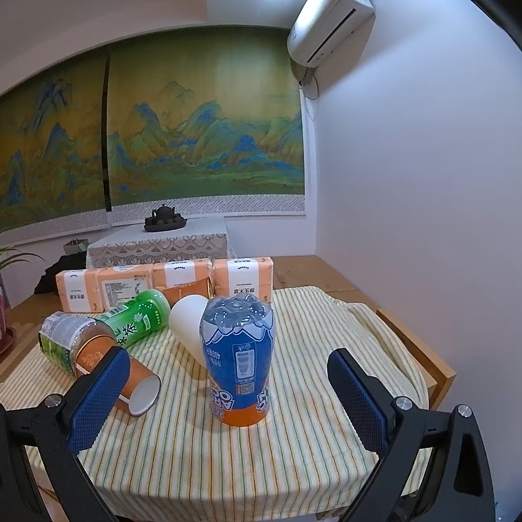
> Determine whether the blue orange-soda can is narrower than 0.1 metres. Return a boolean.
True
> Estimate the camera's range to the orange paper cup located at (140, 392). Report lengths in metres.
0.223 metres.
